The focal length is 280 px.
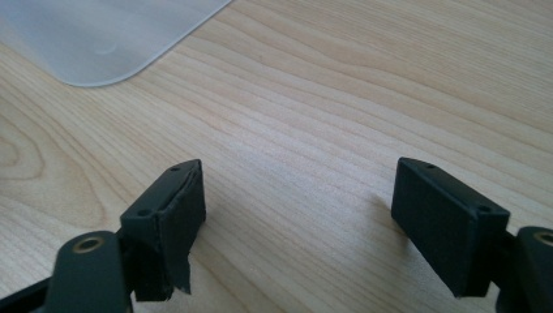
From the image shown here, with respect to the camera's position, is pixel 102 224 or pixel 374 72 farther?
pixel 374 72

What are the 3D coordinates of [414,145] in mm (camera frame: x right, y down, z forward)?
(60, -5, 122)

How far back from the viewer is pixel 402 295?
94 mm

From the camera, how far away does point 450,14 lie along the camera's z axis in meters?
0.17

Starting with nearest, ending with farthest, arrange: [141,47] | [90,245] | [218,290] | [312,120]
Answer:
[90,245] < [218,290] < [312,120] < [141,47]

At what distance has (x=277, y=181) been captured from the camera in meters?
0.11

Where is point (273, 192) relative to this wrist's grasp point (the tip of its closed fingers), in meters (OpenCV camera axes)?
(-0.010, 0.008, -0.001)

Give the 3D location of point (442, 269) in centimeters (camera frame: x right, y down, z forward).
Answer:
(4.1, 2.8, 6.9)

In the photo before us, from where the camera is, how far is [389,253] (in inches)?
3.96

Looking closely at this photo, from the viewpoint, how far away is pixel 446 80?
141mm

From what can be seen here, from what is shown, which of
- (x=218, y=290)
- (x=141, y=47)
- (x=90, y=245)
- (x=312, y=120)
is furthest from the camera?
(x=141, y=47)

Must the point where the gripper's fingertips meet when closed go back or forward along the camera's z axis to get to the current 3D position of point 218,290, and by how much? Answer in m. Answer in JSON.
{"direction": "back", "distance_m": 0.018}

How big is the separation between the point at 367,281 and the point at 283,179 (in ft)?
0.15

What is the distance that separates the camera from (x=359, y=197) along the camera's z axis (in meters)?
0.11

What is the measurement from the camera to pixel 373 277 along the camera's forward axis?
0.318ft

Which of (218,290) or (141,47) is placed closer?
(218,290)

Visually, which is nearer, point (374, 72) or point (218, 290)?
point (218, 290)

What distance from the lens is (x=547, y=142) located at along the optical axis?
0.12 m

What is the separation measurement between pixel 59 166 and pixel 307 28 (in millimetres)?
139

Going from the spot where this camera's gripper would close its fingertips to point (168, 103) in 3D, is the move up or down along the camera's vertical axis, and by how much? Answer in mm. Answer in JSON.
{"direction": "up", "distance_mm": 31}

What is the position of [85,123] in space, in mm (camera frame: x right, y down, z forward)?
(-86, -15, 128)

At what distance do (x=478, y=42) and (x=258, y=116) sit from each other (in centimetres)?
12.9

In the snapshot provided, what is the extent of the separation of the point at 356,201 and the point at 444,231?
43mm

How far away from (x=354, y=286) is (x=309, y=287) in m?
0.01

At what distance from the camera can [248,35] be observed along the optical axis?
0.16m

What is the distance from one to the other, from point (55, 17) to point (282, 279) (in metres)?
0.19

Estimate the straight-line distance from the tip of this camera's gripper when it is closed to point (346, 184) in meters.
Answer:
0.02
